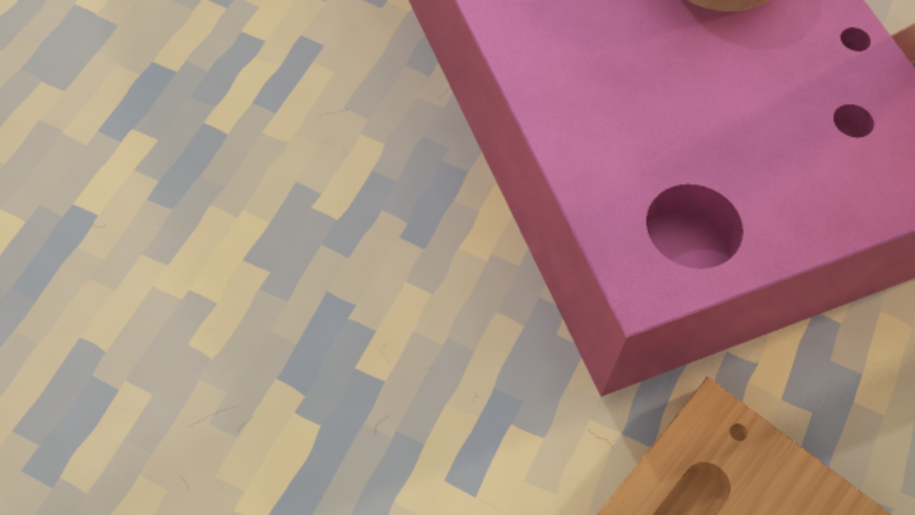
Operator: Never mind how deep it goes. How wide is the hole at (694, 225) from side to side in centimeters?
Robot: 2.6 cm
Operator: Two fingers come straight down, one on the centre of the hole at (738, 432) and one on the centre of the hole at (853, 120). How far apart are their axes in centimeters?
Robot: 8.7 cm
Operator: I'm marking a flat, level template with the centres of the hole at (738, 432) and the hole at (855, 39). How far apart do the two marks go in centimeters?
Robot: 11.6 cm
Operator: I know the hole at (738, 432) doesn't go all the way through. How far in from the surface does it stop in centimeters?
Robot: 0.3 cm
